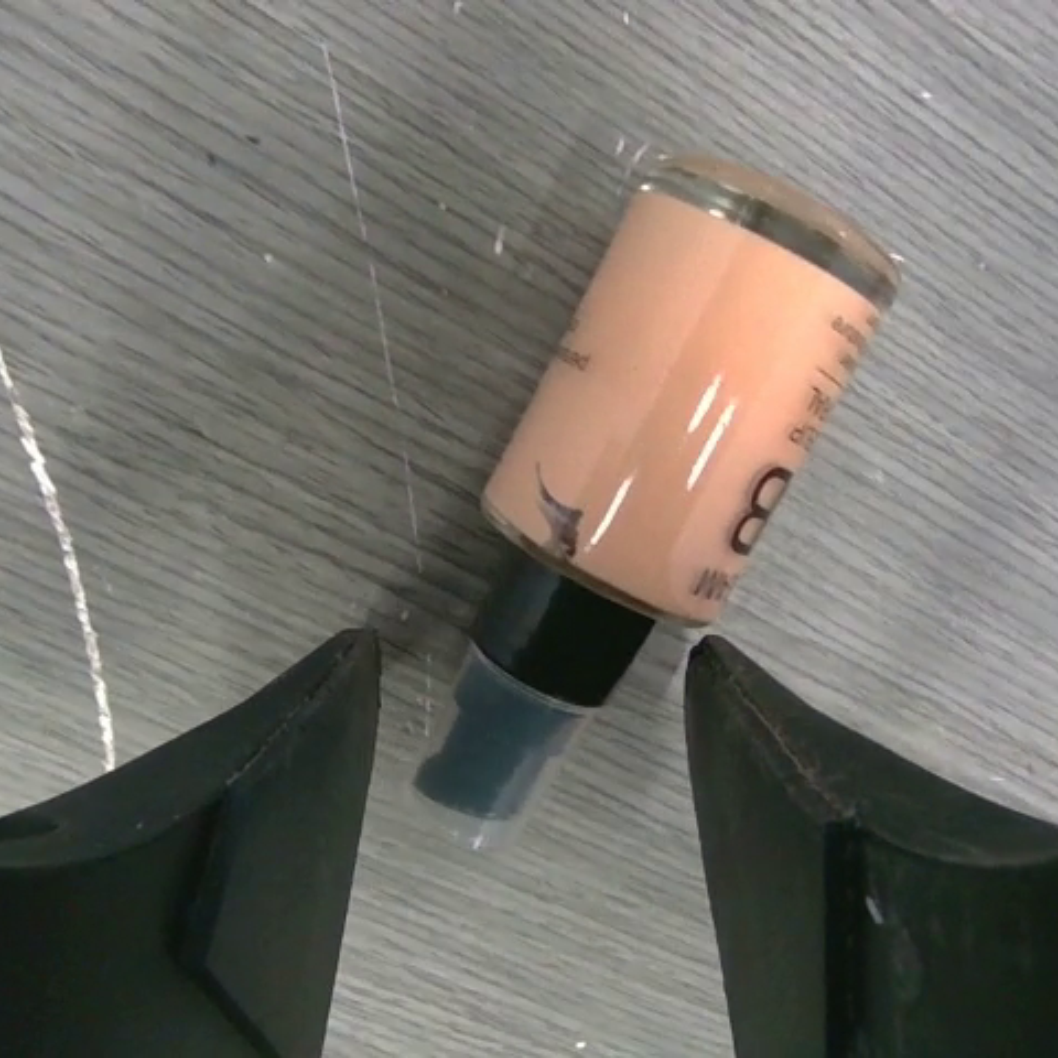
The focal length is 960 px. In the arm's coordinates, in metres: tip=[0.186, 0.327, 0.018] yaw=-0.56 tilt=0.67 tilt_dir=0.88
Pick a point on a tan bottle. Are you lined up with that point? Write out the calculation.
Tan bottle: at (741, 287)
Going straight down, the gripper lands at: (526, 656)
Offset right in the picture: about 0.022 m
Offset up in the picture: about 0.055 m
Picture right, in the arm's axes = (cos(yaw), sin(yaw)) = (cos(-0.56), sin(-0.56)) = (0.847, -0.531)
Picture up, in the arm's axes = (-sin(yaw), cos(yaw)) = (0.531, 0.847)
Move = offset right * picture right + offset up * picture up = 0.022 * (0.847, -0.531) + 0.055 * (0.531, 0.847) = (0.048, 0.035) m
New position = tip + move = (0.186, 0.327) + (0.048, 0.035) = (0.234, 0.362) m
Length of the move = sqrt(0.048^2 + 0.035^2) = 0.059 m
Lined up (within 0.02 m)? 0.059 >= 0.02, so no
